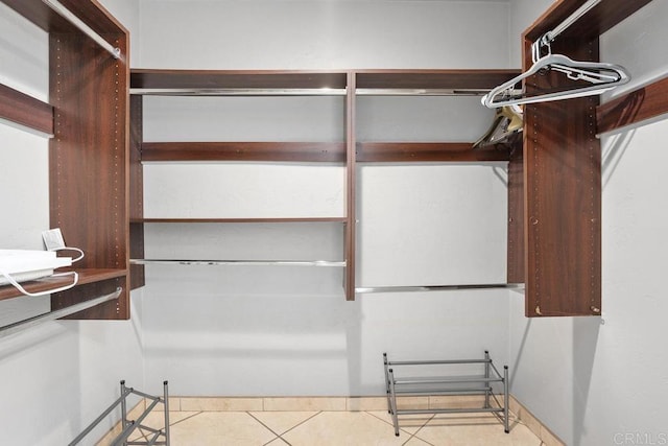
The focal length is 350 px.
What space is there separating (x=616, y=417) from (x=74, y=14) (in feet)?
8.40

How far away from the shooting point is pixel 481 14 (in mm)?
2033

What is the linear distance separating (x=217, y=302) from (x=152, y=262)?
458 mm

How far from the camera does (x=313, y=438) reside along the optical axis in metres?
1.80

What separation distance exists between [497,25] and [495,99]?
66cm

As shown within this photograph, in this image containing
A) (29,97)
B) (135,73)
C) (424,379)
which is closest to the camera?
(29,97)

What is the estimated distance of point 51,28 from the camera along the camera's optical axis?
1364mm

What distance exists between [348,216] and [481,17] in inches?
57.2

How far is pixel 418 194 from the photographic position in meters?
2.04

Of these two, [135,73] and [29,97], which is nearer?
[29,97]

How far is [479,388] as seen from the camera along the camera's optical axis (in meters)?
2.05

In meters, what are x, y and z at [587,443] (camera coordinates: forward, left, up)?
(1.48, -1.08, -0.94)

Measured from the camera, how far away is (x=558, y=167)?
137 centimetres

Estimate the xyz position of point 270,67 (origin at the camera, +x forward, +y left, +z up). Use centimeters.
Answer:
(202, 37, 90)

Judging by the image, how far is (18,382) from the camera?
1.25 meters

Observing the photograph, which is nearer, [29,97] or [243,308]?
[29,97]

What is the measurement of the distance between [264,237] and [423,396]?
132 centimetres

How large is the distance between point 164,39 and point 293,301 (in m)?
1.68

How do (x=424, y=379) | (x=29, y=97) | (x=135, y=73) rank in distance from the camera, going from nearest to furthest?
(x=29, y=97)
(x=135, y=73)
(x=424, y=379)

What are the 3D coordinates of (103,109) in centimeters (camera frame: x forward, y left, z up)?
(141, 93, 46)

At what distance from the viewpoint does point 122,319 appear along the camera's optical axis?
142cm

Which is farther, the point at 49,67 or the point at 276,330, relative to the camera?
the point at 276,330

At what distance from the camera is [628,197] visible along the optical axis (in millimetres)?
1277
